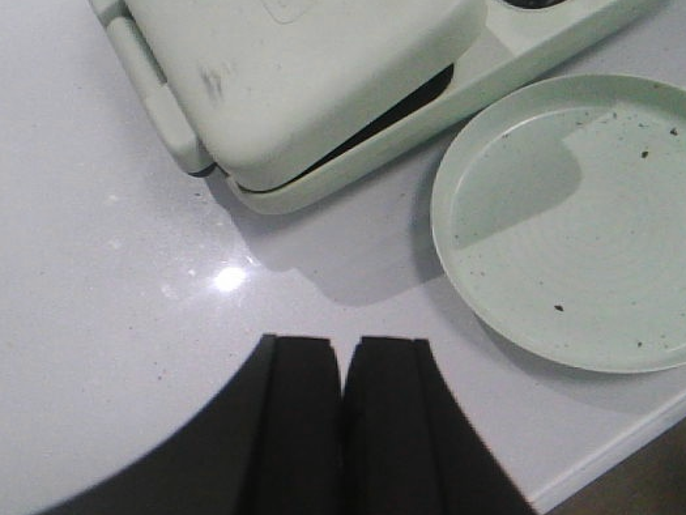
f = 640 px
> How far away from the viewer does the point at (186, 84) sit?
It's 343 mm away.
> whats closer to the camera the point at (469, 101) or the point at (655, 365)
The point at (655, 365) is closer to the camera.
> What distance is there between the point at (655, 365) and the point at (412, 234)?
My estimate is 147 mm.
